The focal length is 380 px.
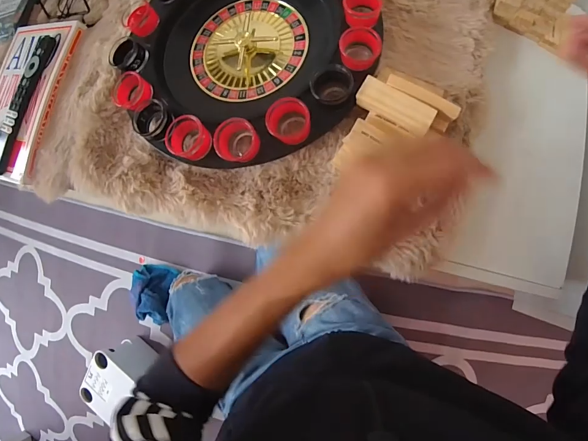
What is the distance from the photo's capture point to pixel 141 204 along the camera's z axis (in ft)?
1.243

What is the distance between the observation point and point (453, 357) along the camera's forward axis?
70.5 cm

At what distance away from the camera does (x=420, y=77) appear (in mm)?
356

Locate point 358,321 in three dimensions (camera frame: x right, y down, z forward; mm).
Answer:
(93, 150, 539)

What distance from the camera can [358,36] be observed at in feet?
1.054

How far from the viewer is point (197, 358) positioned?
26.6 cm

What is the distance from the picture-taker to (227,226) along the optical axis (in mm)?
370

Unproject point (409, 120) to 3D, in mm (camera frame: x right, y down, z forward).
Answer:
(97, -86, 304)

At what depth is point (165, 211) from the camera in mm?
383

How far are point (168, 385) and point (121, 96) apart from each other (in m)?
0.291

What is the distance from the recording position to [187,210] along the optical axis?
1.217 feet

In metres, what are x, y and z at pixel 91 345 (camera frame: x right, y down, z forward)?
(-0.539, 0.312, 0.843)

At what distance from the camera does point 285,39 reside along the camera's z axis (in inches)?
15.06
